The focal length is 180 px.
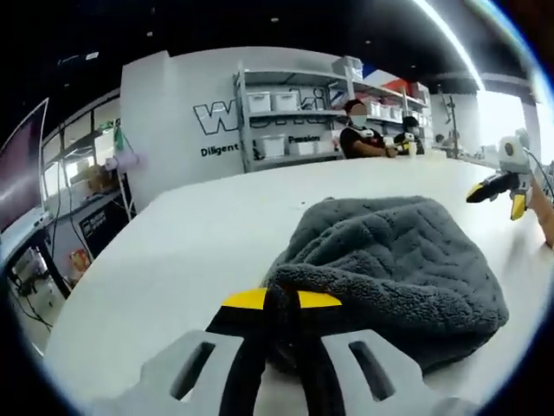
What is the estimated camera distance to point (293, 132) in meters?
2.666

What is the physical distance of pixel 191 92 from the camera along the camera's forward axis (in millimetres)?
1952

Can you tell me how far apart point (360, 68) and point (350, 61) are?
214mm

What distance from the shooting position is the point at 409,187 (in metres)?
0.443

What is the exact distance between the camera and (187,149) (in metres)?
2.184

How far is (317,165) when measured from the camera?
97.9 centimetres

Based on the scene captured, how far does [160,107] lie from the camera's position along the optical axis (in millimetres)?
1813

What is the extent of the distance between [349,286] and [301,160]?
270.8 cm

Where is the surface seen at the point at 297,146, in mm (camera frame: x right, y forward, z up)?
(217, 2267, 779)

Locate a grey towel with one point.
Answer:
[402, 264]

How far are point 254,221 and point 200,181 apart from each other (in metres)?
2.326

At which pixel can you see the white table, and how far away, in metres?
[200, 243], 0.282 metres

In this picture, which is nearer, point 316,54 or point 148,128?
point 148,128

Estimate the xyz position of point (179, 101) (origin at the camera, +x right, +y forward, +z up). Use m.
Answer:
(-1.376, 1.925, 1.442)

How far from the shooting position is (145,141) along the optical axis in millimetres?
1854

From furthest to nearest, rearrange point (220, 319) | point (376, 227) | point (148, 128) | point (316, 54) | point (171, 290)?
1. point (316, 54)
2. point (148, 128)
3. point (171, 290)
4. point (376, 227)
5. point (220, 319)

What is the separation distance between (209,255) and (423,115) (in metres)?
4.913

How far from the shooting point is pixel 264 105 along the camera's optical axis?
1845 millimetres

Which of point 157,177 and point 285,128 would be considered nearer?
point 157,177
